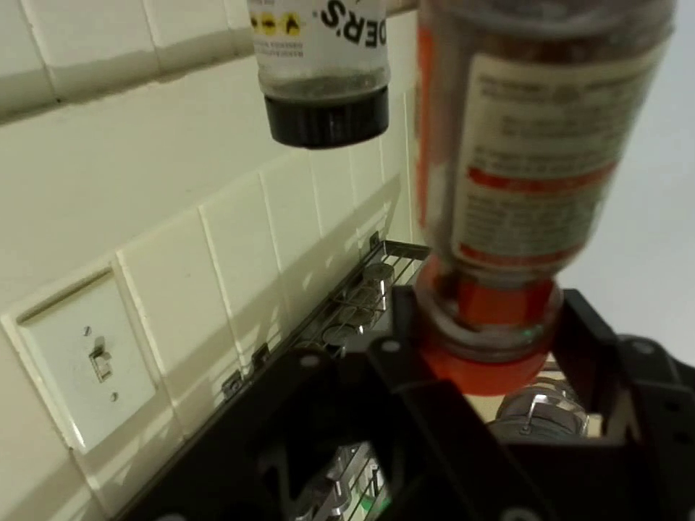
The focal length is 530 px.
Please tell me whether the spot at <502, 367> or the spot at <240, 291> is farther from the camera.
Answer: The spot at <240, 291>.
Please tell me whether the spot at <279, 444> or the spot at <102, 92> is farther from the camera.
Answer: The spot at <102, 92>.
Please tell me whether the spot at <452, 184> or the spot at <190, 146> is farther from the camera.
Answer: The spot at <190, 146>.
